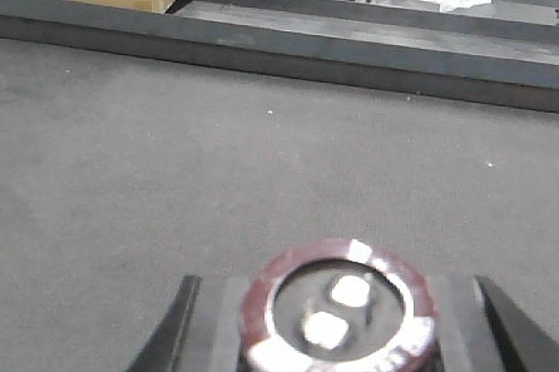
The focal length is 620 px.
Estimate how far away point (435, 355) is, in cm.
9.0
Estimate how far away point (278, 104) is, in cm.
88.0
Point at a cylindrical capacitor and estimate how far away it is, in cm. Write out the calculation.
Position in the image: (340, 316)
Endpoints: (246, 356), (433, 356)
Span in the image = 433 - 246 = 187 px
Real span ≈ 2.6 cm
Distance from the camera = focal length × real span / span in the image = 620 × 2.6 / 187 = 8.6 cm
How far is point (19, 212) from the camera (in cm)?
64.2
